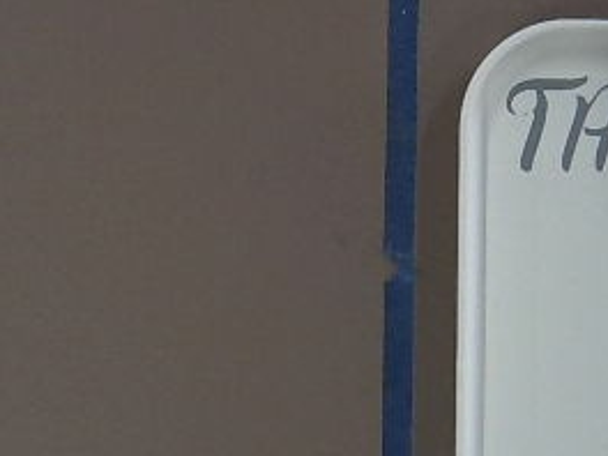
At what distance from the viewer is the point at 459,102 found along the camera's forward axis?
0.36m

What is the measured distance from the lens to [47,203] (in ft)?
1.15

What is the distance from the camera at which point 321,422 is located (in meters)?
0.36

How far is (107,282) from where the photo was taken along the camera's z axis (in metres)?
0.35

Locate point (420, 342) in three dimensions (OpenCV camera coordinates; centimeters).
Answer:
(3.9, 3.8, 35.7)

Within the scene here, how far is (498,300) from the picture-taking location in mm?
356

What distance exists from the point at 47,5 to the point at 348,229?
0.405ft

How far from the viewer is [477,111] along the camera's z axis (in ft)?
1.15

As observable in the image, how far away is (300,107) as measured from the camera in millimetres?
354

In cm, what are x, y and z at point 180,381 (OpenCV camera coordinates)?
(-4.1, 5.1, 35.4)

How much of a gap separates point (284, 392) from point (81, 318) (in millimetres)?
71

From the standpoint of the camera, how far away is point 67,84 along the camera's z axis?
1.151 ft

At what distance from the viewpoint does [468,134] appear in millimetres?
349

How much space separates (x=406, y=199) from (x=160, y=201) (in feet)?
0.27

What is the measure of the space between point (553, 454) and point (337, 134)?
0.421ft

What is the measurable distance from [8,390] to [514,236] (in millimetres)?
175

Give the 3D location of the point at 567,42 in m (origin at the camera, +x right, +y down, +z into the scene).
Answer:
(0.087, -0.061, 0.353)

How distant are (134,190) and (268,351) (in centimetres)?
6.9
